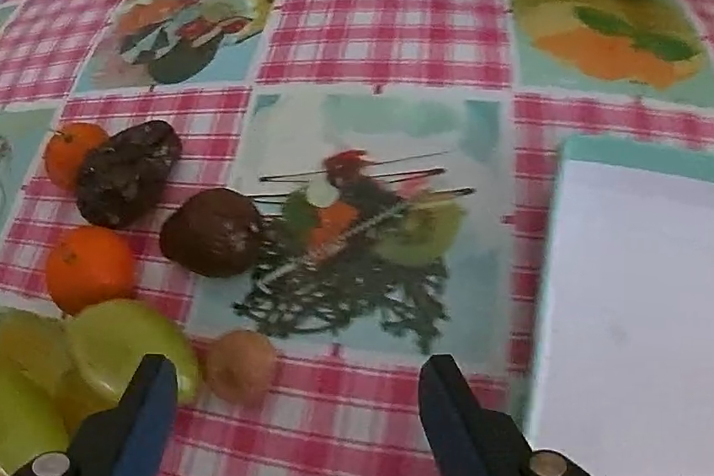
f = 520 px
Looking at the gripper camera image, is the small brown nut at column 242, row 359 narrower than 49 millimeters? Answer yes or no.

yes

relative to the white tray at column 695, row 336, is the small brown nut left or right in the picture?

left

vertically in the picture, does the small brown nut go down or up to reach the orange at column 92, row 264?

up

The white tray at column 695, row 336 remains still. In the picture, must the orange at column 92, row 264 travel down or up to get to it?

down

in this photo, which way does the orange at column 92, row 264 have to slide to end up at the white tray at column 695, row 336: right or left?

right

